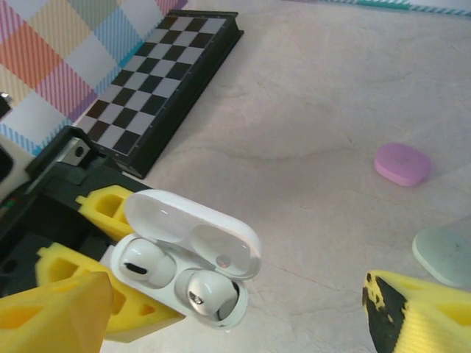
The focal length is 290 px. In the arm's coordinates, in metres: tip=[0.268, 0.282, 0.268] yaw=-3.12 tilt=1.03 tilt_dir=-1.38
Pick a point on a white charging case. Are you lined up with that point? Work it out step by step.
White charging case: at (200, 237)
Going straight down, the gripper lands at: (251, 296)
Gap right in the picture ≈ -0.016 m
Gap up in the picture ≈ 0.020 m
Picture right, in the arm's axes = (cos(yaw), sin(yaw)) = (cos(-3.12), sin(-3.12)) = (-1.000, -0.022)
Picture up, in the arm's axes = (-sin(yaw), cos(yaw)) = (0.022, -1.000)
Move = gap right × picture right + gap up × picture up = -0.016 × (-1.000, -0.022) + 0.020 × (0.022, -1.000) = (0.016, -0.020) m
Goal = tip + move = (0.268, 0.282) + (0.016, -0.020) = (0.284, 0.262) m
Length of the move = √(0.016² + (-0.020)²) = 0.026 m
Lined up (within 0.02 m)? 0.026 ≥ 0.02, so no
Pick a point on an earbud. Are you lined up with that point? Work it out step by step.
Earbud: at (144, 262)
Going straight down, the gripper lands at: (251, 296)
Gap right in the picture ≈ -0.040 m
Gap up in the picture ≈ 0.013 m
Picture right, in the arm's axes = (cos(yaw), sin(yaw)) = (cos(-3.12), sin(-3.12)) = (-1.000, -0.022)
Picture up, in the arm's axes = (-sin(yaw), cos(yaw)) = (0.022, -1.000)
Move = gap right × picture right + gap up × picture up = -0.040 × (-1.000, -0.022) + 0.013 × (0.022, -1.000) = (0.040, -0.012) m
Goal = tip + move = (0.268, 0.282) + (0.040, -0.012) = (0.308, 0.270) m
Length of the move = √(0.040² + (-0.012)²) = 0.042 m
Lined up (within 0.02 m)? 0.042 ≥ 0.02, so no
